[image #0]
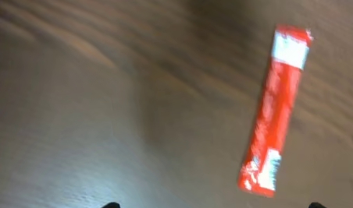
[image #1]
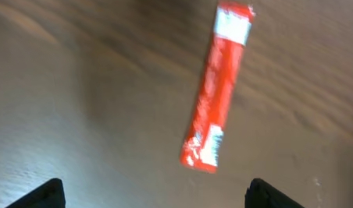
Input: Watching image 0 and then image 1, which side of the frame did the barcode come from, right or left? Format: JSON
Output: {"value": "right"}
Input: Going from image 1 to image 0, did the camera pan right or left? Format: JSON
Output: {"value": "left"}
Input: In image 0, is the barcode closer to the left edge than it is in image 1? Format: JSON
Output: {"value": "no"}
